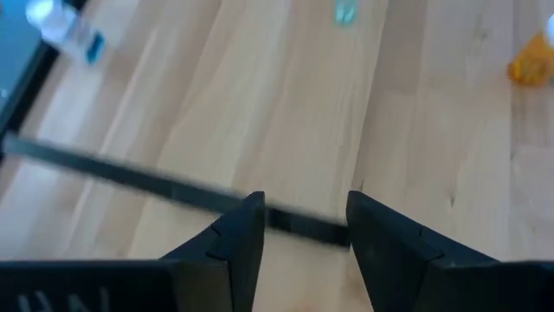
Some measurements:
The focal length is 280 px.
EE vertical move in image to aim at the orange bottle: up
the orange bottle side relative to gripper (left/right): right
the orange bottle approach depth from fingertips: 7.8 inches
